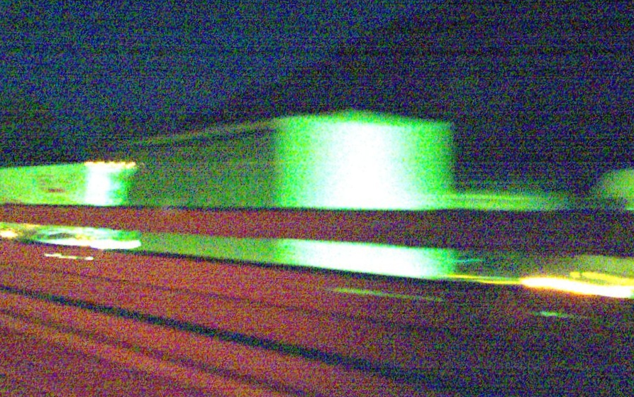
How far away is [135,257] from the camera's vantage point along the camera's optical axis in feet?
42.2

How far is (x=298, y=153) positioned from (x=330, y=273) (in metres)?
1.68

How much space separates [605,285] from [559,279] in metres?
0.16

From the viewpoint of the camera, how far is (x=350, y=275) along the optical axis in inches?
391

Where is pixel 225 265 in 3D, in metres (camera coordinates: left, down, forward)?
(1.39, 1.01, 11.08)

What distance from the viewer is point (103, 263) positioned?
46.5 ft

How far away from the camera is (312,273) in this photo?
9.69 metres

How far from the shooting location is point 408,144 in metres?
11.0

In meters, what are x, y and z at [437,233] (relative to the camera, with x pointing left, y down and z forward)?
(-0.51, 0.14, 2.95)

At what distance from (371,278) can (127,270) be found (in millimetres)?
5274

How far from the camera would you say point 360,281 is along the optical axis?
10145mm

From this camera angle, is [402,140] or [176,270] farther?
[176,270]

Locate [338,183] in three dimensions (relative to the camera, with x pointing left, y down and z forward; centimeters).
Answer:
(-32, -20, 991)

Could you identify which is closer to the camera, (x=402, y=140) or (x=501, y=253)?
(x=501, y=253)

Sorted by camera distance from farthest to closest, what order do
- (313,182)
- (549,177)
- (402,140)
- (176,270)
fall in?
(549,177)
(176,270)
(402,140)
(313,182)

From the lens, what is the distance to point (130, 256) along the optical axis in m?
13.0

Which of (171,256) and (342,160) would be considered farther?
(171,256)

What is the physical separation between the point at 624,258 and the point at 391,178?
843cm

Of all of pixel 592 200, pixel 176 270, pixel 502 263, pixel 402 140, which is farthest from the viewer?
pixel 176 270

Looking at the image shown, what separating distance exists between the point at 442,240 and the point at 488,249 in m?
0.20

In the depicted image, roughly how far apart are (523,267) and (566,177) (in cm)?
1473

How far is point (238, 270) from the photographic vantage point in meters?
10.8

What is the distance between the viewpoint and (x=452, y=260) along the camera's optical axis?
3.73m
